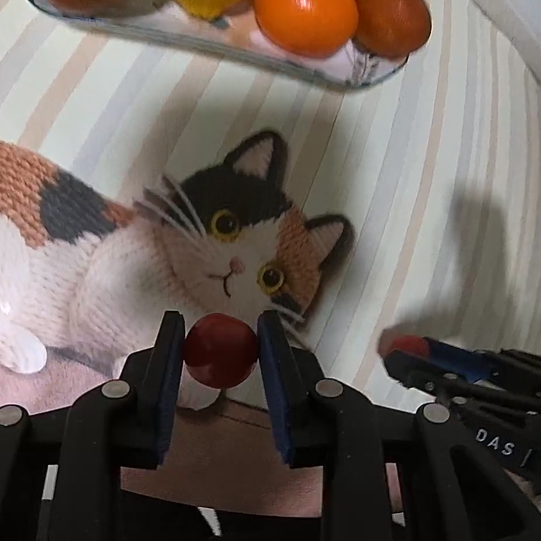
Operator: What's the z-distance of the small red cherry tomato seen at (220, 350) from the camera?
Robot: 0.108 m.
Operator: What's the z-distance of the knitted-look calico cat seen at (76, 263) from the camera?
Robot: 0.168 m.
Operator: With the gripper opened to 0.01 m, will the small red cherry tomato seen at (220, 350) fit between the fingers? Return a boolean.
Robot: False
